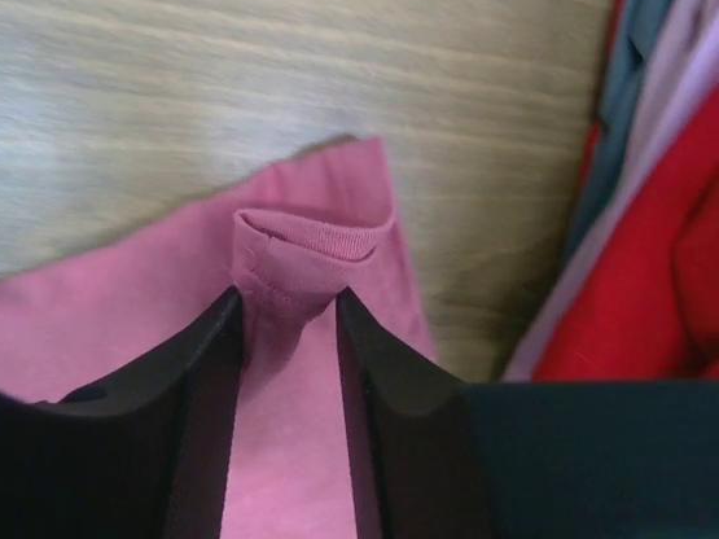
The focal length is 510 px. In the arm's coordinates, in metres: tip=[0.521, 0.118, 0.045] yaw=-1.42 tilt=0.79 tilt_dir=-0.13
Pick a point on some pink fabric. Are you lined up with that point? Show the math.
Pink fabric: pixel (308, 228)
Where the gripper would land, going straight down: (279, 290)
Error right in the picture ≈ 0.008 m
Error up in the picture ≈ 0.019 m
Picture right, in the arm's axes = (cos(yaw), sin(yaw)) = (cos(-1.42), sin(-1.42)) = (0.150, -0.989)
Picture up, in the arm's axes = (-sin(yaw), cos(yaw)) = (0.989, 0.150)
Move = error right * picture right + error up * picture up = 0.008 * (0.150, -0.989) + 0.019 * (0.989, 0.150) = (0.020, -0.005) m
New position = tip + move = (0.521, 0.118) + (0.020, -0.005) = (0.541, 0.113) m
Distance to move = sqrt(0.020^2 + (-0.005)^2) = 0.021 m
Lined up (within 0.02 m)? 0.021 >= 0.02, so no
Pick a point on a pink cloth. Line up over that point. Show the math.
Pink cloth: pixel (683, 69)
Where the gripper would land, going straight down: (279, 290)
Error right in the picture ≈ 0.118 m
Error up in the picture ≈ 0.066 m
Picture right, in the arm's axes = (cos(yaw), sin(yaw)) = (cos(-1.42), sin(-1.42)) = (0.150, -0.989)
Picture up, in the arm's axes = (-sin(yaw), cos(yaw)) = (0.989, 0.150)
Move = error right * picture right + error up * picture up = 0.118 * (0.150, -0.989) + 0.066 * (0.989, 0.150) = (0.083, -0.107) m
New position = tip + move = (0.521, 0.118) + (0.083, -0.107) = (0.604, 0.011) m
Distance to move = sqrt(0.083^2 + (-0.107)^2) = 0.135 m
Lined up already (within 0.02 m)? 0.135 >= 0.02, so no
